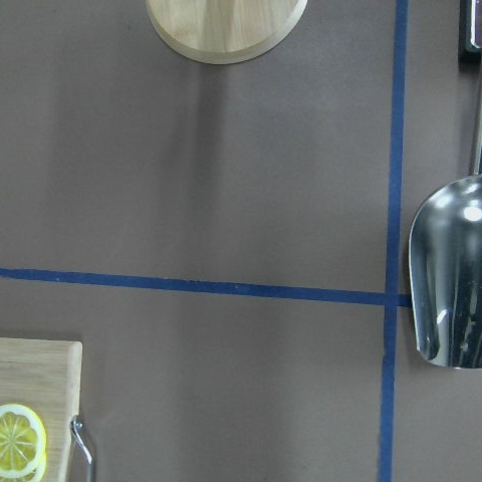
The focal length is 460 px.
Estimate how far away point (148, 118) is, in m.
0.42
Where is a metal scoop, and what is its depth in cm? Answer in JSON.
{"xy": [480, 235], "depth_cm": 34.1}
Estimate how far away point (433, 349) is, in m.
0.35
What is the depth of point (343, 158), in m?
0.40
